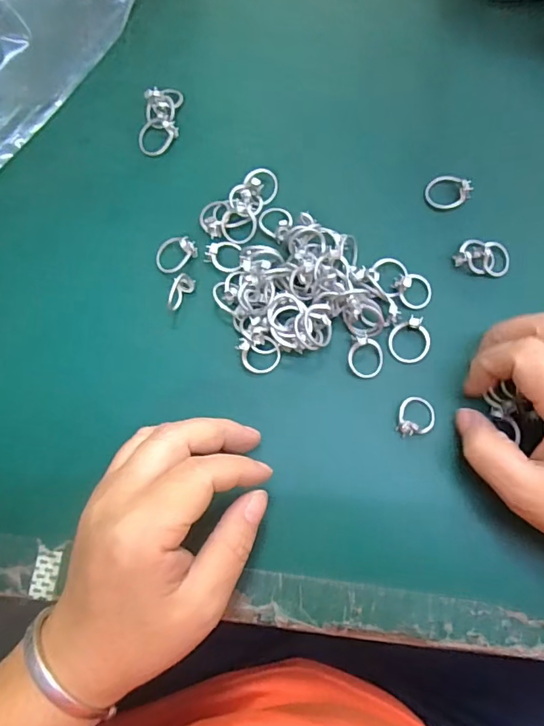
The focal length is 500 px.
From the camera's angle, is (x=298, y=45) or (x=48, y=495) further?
(x=298, y=45)

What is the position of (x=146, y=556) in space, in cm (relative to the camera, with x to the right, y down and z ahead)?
(-5.0, 7.6, 19.7)

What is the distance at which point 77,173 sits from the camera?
0.307 meters

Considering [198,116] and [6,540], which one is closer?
[6,540]

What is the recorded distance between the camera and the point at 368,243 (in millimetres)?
296

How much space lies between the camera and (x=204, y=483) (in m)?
0.214

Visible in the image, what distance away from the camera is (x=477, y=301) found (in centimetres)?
28.9

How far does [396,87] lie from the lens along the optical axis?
1.032 feet

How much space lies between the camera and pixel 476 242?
0.289 metres

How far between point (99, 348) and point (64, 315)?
28 millimetres

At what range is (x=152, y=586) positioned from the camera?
19.8 cm

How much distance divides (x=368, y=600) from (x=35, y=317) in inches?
9.35

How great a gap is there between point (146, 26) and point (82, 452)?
0.904ft

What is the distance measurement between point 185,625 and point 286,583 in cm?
6.5

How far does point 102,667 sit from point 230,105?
309 millimetres

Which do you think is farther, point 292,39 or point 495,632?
point 292,39

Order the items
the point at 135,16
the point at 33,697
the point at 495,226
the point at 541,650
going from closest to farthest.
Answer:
the point at 33,697 < the point at 541,650 < the point at 495,226 < the point at 135,16

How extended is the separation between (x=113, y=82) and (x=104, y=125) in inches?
1.28

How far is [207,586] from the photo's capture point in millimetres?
211

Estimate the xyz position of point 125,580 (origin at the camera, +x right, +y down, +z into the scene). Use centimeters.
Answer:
(-5.7, 8.5, 19.5)

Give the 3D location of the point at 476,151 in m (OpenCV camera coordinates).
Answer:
(0.125, -0.129, 0.303)

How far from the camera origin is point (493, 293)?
0.290m

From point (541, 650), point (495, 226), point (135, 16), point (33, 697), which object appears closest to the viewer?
point (33, 697)
